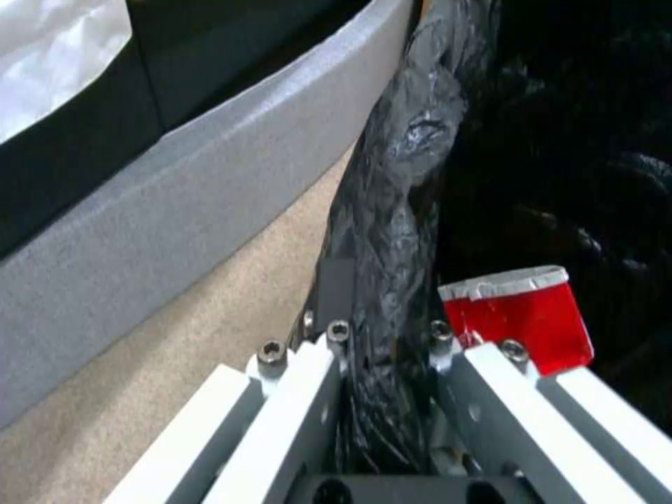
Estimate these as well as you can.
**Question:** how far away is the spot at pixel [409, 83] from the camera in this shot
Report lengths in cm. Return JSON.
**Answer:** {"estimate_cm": 11.2}

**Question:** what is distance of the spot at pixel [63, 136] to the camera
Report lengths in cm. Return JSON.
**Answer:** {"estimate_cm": 32.4}

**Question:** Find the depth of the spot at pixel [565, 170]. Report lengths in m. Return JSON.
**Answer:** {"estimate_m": 0.210}

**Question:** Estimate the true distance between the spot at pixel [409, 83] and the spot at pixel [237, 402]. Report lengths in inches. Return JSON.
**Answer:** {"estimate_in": 3.5}

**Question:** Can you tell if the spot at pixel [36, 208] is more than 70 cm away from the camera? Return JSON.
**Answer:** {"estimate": false}

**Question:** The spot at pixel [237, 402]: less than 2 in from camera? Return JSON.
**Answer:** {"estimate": false}

